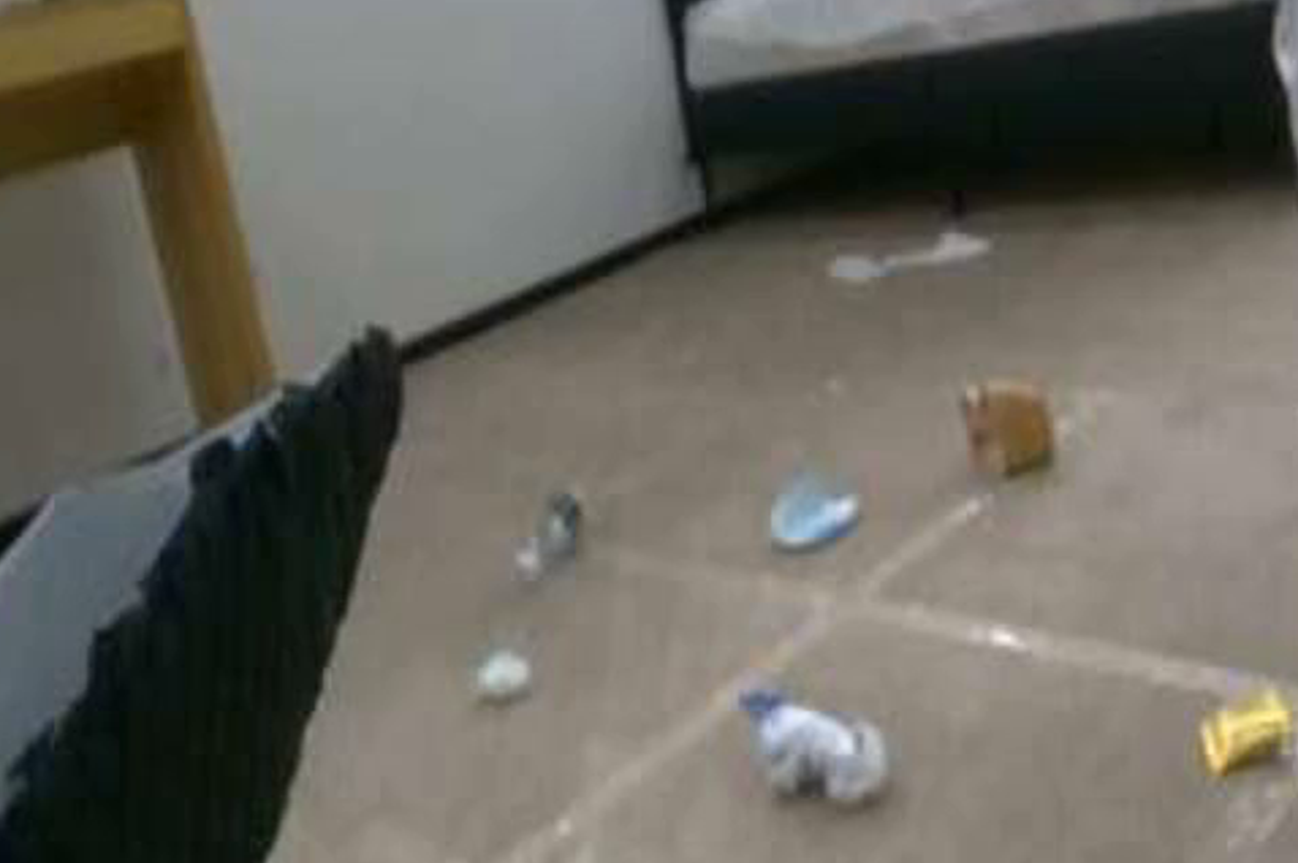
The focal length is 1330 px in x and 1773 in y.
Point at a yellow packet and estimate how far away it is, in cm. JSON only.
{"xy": [1247, 734], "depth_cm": 118.0}
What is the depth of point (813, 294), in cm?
311.4
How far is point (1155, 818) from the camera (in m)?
1.135
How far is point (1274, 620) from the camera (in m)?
1.368
